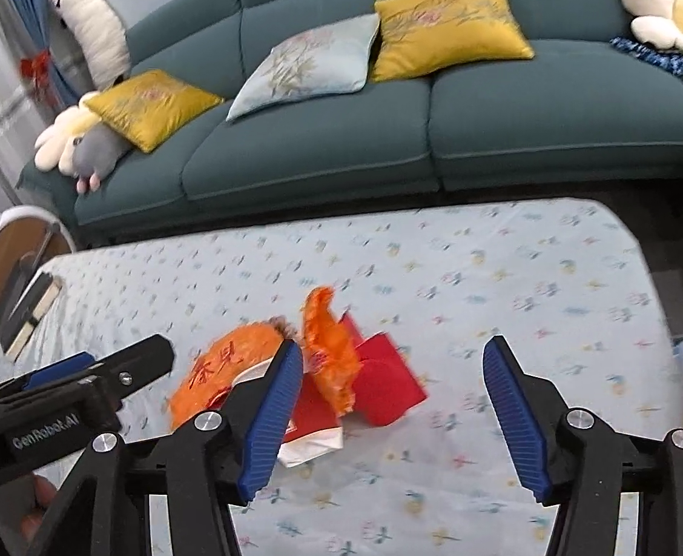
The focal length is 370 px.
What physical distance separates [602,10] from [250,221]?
1.323m

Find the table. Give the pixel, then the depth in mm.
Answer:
[513,271], 356 mm

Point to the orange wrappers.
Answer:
(330,348)

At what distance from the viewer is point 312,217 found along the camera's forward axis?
101.6 cm

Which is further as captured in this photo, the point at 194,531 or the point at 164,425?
the point at 164,425

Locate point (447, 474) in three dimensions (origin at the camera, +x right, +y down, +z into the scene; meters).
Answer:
(0.076, 0.153, 0.254)

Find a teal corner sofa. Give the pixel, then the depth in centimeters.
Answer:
(513, 112), 67.1 centimeters

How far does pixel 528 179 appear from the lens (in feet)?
2.504

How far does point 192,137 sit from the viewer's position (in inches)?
43.58

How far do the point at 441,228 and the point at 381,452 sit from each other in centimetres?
26.2

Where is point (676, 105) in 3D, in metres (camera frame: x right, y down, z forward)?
(0.739, -0.381, 0.522)

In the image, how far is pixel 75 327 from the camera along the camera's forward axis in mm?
553

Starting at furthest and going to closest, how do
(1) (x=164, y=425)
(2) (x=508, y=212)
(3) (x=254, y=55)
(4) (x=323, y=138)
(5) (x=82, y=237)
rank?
(5) (x=82, y=237)
(3) (x=254, y=55)
(4) (x=323, y=138)
(2) (x=508, y=212)
(1) (x=164, y=425)

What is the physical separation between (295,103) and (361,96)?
7.54 inches

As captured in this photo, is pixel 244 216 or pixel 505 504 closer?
pixel 505 504

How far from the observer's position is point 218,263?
20.67 inches

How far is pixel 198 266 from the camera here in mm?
536

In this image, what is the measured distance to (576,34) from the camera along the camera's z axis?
82.5 centimetres

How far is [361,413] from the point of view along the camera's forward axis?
29.0cm

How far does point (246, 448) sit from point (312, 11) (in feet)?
4.669
